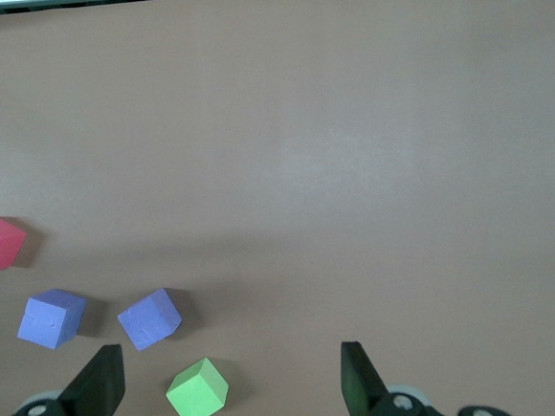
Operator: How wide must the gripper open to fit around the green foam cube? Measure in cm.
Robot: 8.0 centimeters
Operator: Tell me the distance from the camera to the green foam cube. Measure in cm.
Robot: 51.8 centimeters
